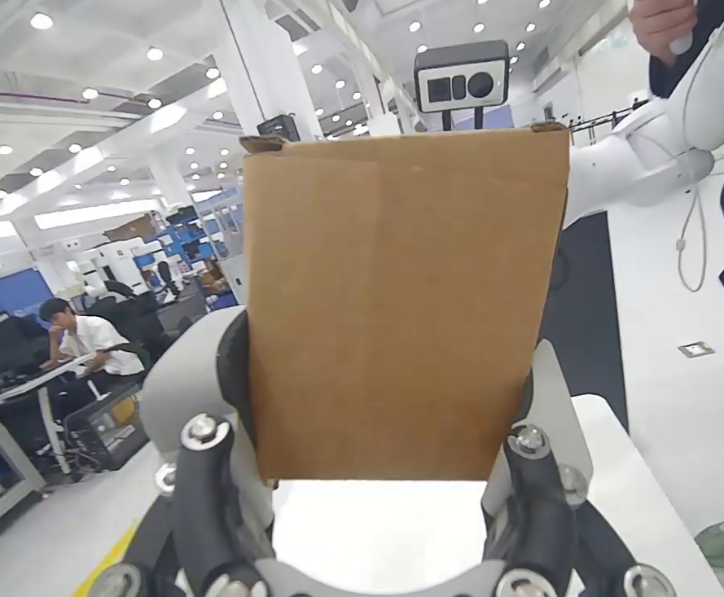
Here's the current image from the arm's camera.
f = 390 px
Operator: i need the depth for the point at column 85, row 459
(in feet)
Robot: 8.5
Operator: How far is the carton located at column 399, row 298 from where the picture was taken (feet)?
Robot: 0.3
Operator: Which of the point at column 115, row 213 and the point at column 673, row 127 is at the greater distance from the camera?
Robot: point at column 115, row 213
